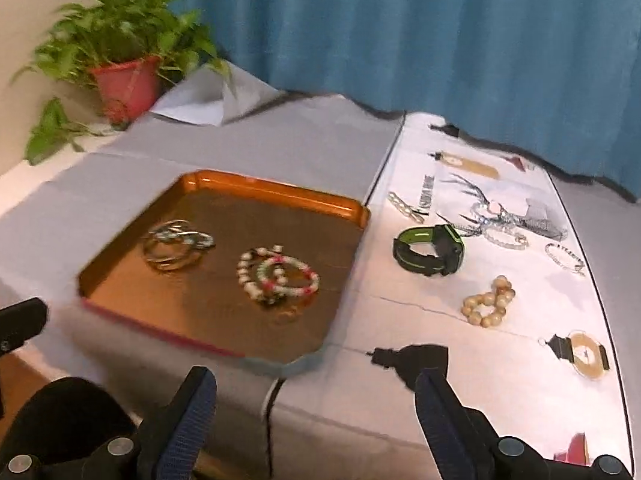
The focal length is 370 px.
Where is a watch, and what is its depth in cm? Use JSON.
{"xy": [444, 237], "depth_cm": 37.2}
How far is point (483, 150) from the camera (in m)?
0.67
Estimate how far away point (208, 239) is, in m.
0.39
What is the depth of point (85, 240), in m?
0.38
